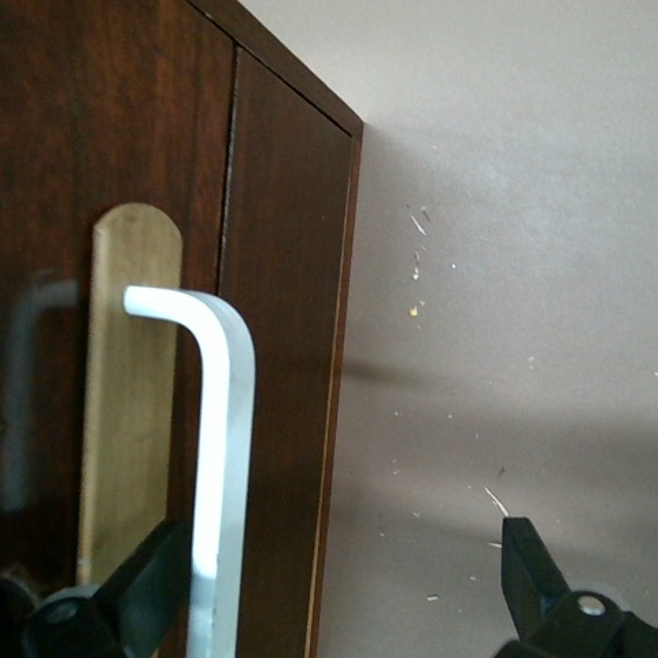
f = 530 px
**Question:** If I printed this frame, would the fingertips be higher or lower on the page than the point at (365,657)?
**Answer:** higher

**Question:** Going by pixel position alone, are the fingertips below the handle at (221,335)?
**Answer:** yes

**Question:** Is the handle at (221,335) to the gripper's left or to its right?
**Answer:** left

